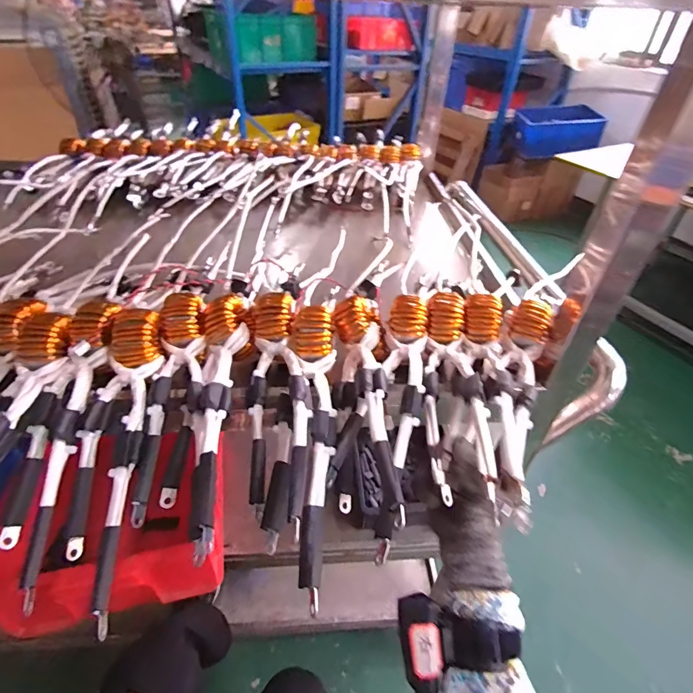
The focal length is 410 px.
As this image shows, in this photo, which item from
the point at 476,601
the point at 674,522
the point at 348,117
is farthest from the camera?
the point at 348,117

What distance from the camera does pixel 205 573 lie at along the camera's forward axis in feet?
2.053

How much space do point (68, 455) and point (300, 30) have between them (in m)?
2.477

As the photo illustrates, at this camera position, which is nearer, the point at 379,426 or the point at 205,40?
the point at 379,426

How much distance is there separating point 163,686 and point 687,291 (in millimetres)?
2705

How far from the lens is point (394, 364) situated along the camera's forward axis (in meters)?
0.447

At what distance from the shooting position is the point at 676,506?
1437 millimetres

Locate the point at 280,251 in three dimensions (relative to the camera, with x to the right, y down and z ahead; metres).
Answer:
(-0.126, -0.180, 0.773)

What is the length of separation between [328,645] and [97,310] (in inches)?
40.60

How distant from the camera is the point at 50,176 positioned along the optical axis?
2.661ft

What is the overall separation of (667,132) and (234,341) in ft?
7.106

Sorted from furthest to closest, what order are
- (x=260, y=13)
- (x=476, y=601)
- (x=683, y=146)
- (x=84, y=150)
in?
(x=260, y=13), (x=683, y=146), (x=84, y=150), (x=476, y=601)

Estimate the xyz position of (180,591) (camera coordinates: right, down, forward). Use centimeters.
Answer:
(-25.1, 37.1, 61.4)

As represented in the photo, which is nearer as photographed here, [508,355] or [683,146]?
[508,355]

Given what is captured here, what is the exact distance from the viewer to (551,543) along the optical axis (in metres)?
1.360

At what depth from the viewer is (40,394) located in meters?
0.390

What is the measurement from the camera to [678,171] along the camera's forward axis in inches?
67.63

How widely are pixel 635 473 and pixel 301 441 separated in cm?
165.4

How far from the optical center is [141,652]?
1.759ft

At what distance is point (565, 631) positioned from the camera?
122.1 cm

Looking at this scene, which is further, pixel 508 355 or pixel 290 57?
pixel 290 57

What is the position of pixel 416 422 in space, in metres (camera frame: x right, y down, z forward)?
(0.066, 0.071, 0.383)

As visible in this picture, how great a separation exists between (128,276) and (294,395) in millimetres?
336
